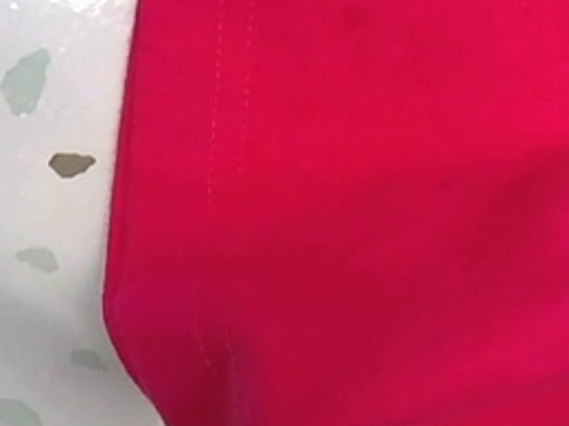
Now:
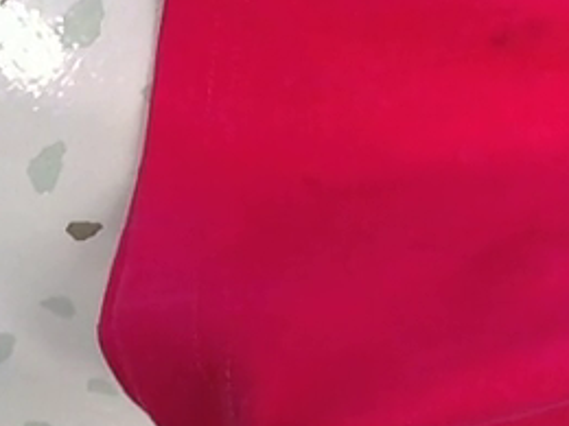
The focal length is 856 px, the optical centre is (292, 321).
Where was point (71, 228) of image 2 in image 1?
[55, 161]
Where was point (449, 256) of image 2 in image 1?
[530, 216]
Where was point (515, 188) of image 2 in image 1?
out of view
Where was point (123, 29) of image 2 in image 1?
out of view
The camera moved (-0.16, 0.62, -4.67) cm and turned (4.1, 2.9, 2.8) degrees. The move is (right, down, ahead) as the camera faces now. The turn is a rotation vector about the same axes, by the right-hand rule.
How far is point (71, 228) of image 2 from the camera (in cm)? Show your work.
In image 1: (55, 161)
Lens distortion: small
Without the rotation = (55, 161) rotated by (-4.1, -2.9, -2.8) degrees = (4, 234)
Parallax in x = 4 - 71 = -67 px
Pixels from centre = 4 - 292 = -288 px
Depth = (focal length * move right - pixels from centre * move ahead) / parallax = (856 * (-0.16) - (-288) * (-4.67)) / (-67) = (-136.96 - 1344.96) / (-67) = -1481.92 / (-67) = 22.1 cm
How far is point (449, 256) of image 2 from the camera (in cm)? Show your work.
In image 1: (530, 216)
Lens distortion: small
Without the rotation = (530, 216) rotated by (-4.1, -2.9, -2.8) degrees = (479, 268)
Parallax in x = 479 - 449 = 30 px
Pixels from centre = 479 - 292 = 187 px
Depth = (focal length * move right - pixels from centre * move ahead) / parallax = (856 * (-0.16) - 187 * (-4.67)) / 30 = (-136.96 - (-873.29)) / 30 = 736.33 / 30 = 24.5 cm
